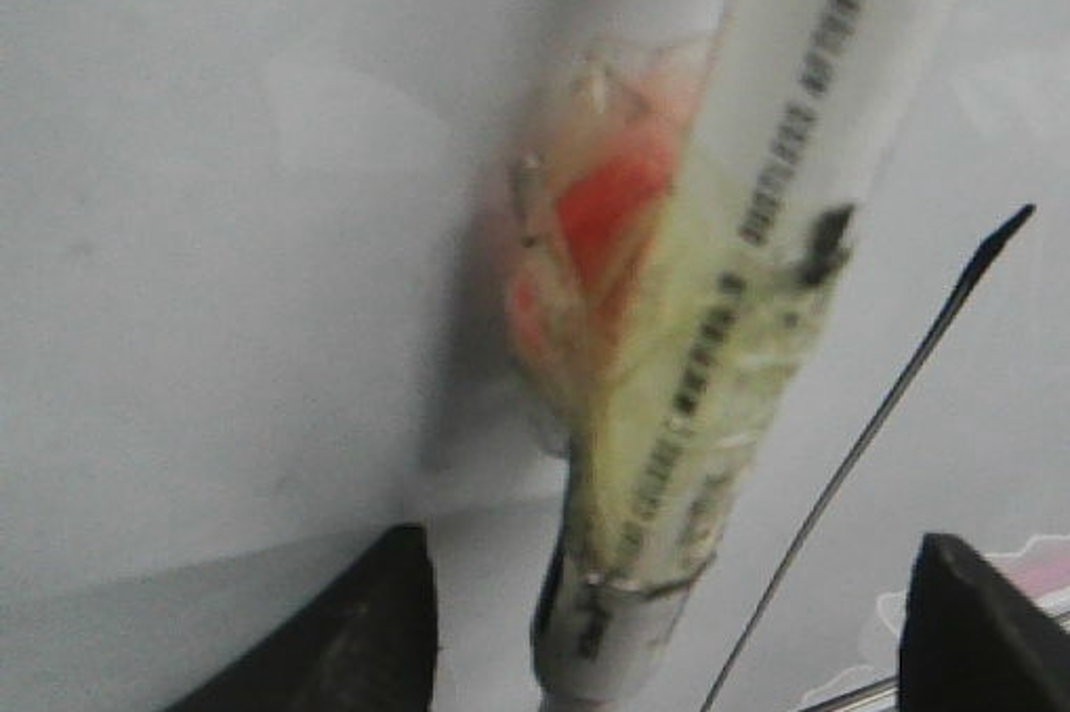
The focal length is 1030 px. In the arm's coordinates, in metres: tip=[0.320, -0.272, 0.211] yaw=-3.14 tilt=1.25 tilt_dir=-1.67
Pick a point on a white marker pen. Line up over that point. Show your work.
White marker pen: at (724, 328)
Going straight down, the gripper lands at: (670, 601)
Gap right in the image ≈ -0.010 m (measured in the arm's xy plane; from this camera angle, the point appears right of the landing spot)
Gap up in the image ≈ -0.003 m
Image right, in the arm's axes = (cos(yaw), sin(yaw)) = (cos(-3.14), sin(-3.14)) = (-1.000, -0.002)
Image up, in the arm's axes = (-sin(yaw), cos(yaw)) = (0.002, -1.000)
Move = gap right × image right + gap up × image up = -0.010 × (-1.000, -0.002) + (-0.003) × (0.002, -1.000) = (0.010, 0.003) m
Target = tip + move = (0.320, -0.272) + (0.010, 0.003) = (0.330, -0.269) m
Length of the move = √(0.010² + 0.003²) = 0.010 m
Lined up to begin with (within 0.02 m)? 0.010 < 0.02, so yes
